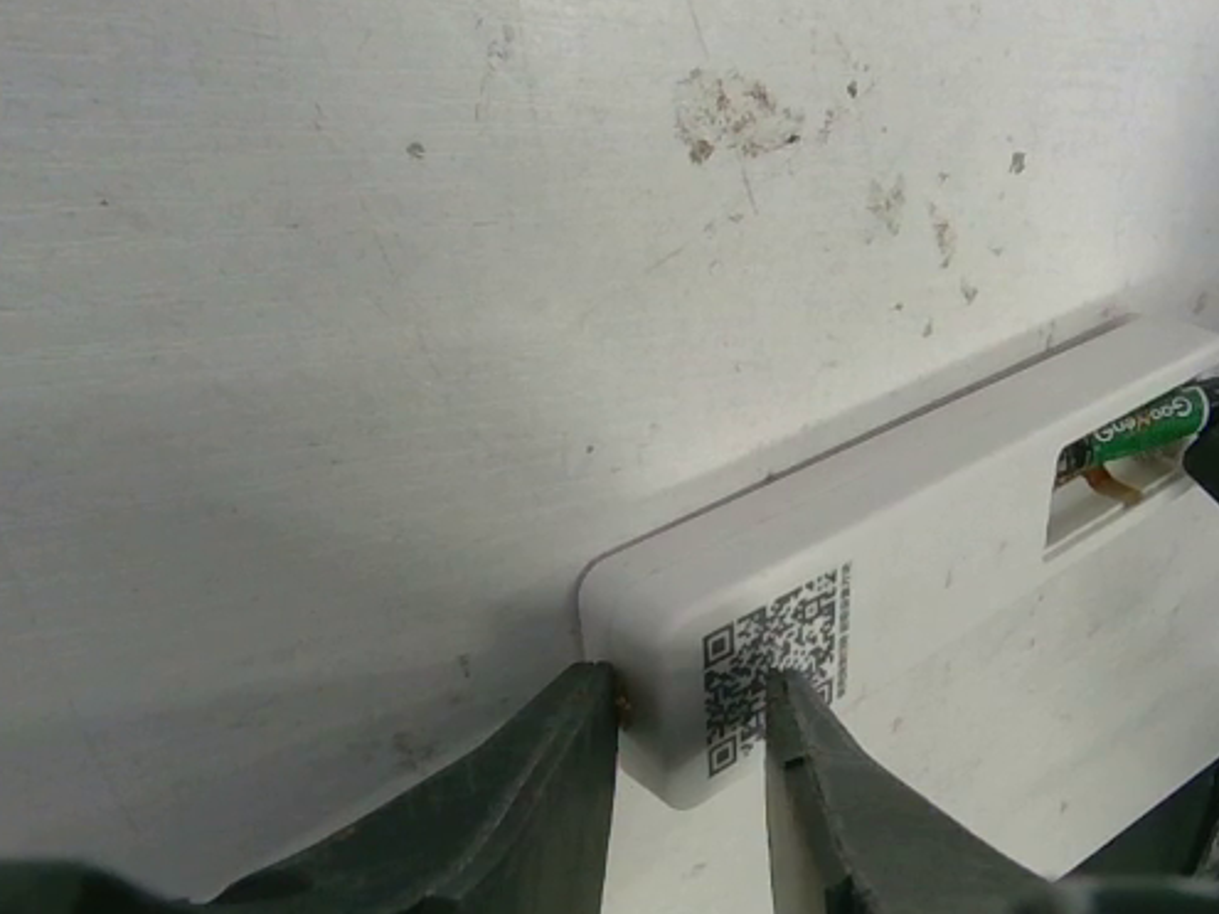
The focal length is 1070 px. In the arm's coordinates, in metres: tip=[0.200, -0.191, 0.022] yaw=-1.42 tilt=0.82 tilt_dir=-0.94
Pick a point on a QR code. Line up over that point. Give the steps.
QR code: at (786, 634)
Going straight down, the gripper lands at: (689, 683)
Error right in the image ≈ 0.014 m
Error up in the image ≈ 0.005 m
Image right, in the arm's axes = (cos(yaw), sin(yaw)) = (cos(-1.42), sin(-1.42)) = (0.150, -0.989)
Image up, in the arm's axes = (-sin(yaw), cos(yaw)) = (0.989, 0.150)
Move = error right × image right + error up × image up = 0.014 × (0.150, -0.989) + 0.005 × (0.989, 0.150) = (0.007, -0.013) m
Goal = tip + move = (0.200, -0.191) + (0.007, -0.013) = (0.207, -0.204) m
Distance to move = √(0.007² + (-0.013)²) = 0.015 m
Lined up before moving (within 0.02 m)? 0.015 < 0.02, so yes
